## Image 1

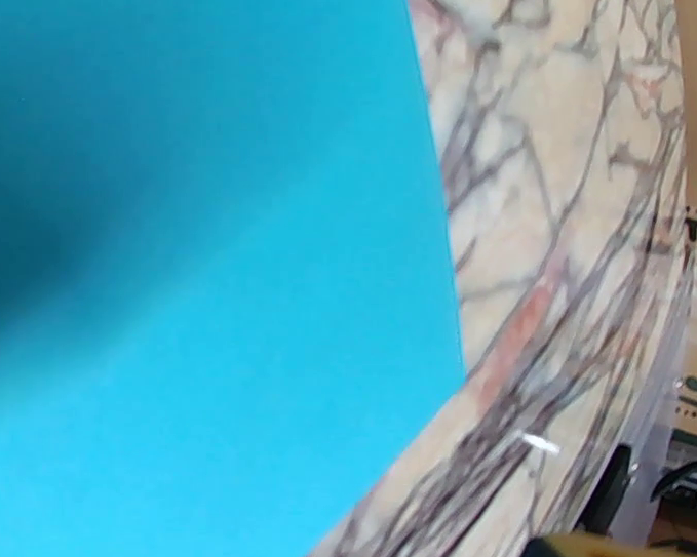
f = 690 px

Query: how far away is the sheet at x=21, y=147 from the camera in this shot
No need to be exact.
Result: 88 mm.
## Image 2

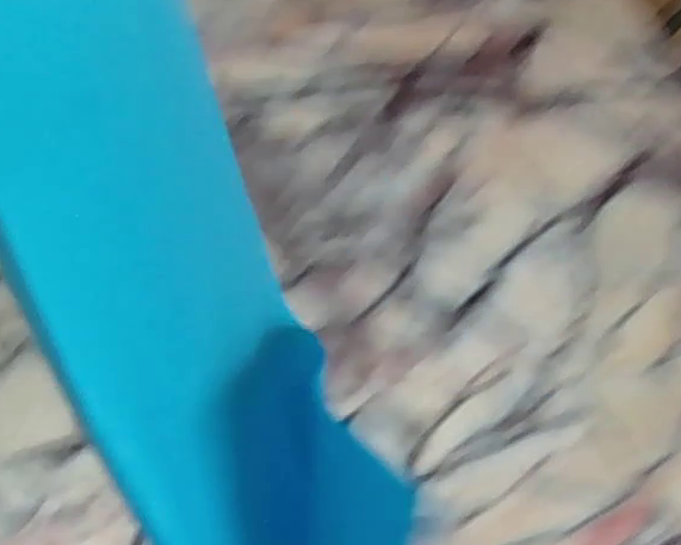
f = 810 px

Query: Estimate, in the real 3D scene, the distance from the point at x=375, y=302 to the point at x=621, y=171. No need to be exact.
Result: 241 mm.
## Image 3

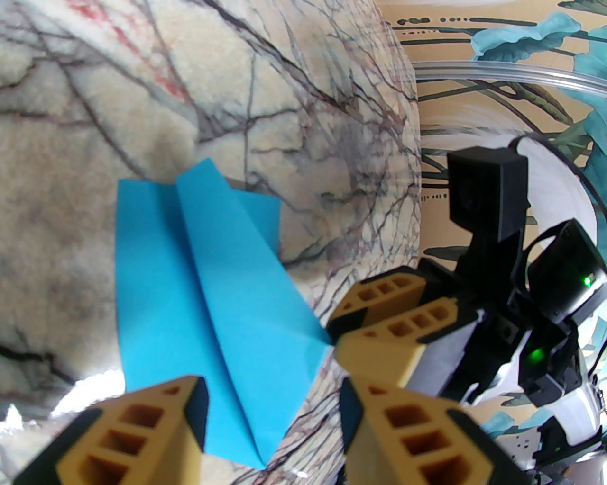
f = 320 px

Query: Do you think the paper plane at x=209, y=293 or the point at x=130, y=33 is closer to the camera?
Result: The point at x=130, y=33.
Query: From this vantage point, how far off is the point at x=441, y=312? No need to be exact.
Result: 139 mm.
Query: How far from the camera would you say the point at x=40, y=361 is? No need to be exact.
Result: 74 mm.
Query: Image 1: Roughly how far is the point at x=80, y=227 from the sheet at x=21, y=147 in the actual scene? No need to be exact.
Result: 16 mm.
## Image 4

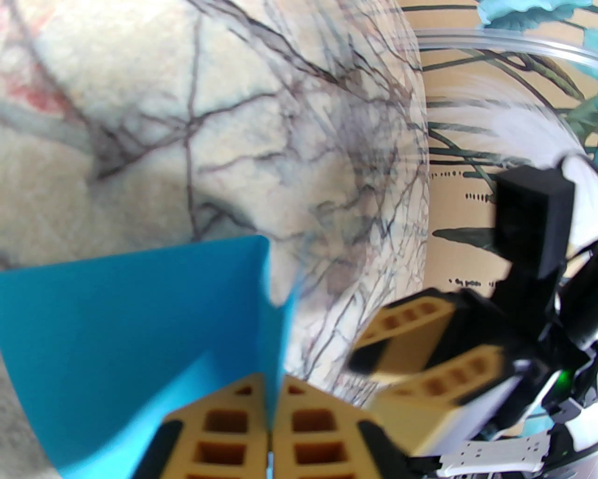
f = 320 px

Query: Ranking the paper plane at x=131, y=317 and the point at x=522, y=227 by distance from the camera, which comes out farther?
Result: The point at x=522, y=227.
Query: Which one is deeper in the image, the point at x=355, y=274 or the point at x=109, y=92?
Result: The point at x=355, y=274.
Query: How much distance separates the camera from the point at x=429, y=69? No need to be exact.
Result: 540 mm.
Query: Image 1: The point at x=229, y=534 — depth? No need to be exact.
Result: 140 mm.
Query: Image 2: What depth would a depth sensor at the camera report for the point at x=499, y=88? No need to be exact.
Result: 515 mm.
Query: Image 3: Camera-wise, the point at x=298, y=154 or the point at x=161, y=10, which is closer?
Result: The point at x=161, y=10.
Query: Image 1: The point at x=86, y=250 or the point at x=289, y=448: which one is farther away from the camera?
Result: The point at x=289, y=448.
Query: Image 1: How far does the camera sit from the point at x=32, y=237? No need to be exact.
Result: 92 mm.
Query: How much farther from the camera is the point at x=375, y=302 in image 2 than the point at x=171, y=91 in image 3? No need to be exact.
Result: 290 mm.
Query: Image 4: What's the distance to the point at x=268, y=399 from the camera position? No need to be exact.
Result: 71 mm.
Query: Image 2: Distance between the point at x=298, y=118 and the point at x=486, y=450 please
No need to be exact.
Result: 203 mm.
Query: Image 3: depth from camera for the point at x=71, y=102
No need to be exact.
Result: 79 mm.
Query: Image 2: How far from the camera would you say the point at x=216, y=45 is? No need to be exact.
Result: 433 mm.
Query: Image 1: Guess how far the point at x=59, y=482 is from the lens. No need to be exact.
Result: 104 mm.
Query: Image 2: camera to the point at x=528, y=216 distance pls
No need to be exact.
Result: 476 mm.
